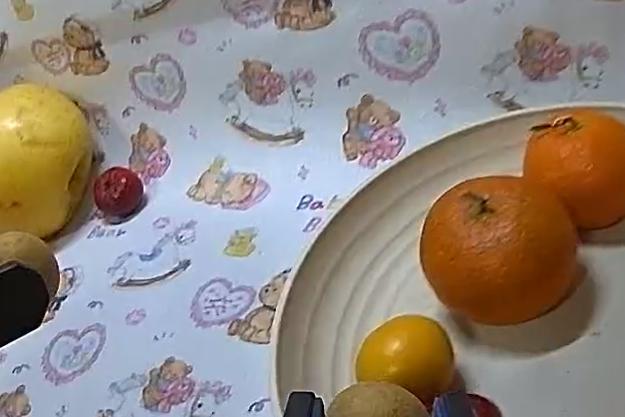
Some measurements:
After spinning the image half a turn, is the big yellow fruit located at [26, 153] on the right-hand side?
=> yes
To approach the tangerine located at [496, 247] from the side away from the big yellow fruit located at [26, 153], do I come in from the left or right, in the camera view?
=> right
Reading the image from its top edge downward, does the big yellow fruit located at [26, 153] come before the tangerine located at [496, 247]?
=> yes
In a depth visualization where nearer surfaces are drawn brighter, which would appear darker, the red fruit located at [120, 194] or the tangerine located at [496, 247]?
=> the red fruit
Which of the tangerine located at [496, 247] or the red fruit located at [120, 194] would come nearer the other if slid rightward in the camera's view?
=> the red fruit
